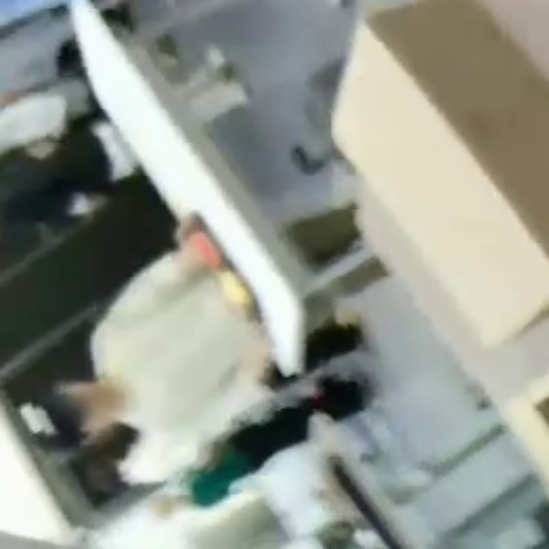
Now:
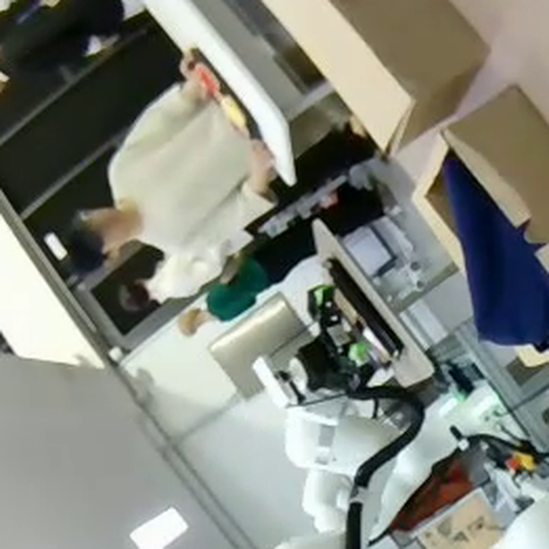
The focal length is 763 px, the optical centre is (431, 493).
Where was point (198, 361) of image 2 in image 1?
[171, 546]
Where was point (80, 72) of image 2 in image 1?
[62, 233]
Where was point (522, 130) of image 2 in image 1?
out of view
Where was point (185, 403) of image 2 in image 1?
out of view
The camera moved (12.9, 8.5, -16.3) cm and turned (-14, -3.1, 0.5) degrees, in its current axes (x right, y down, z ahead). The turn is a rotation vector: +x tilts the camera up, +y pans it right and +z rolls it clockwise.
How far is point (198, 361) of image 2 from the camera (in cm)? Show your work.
Same point in image 1: (171, 546)
Lens distortion: too large to triangulate
Depth by eye ≈ 547.0 cm
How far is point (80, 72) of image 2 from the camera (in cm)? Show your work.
Same point in image 1: (62, 233)
Lens distortion: too large to triangulate
Depth by eye ≈ 505.2 cm
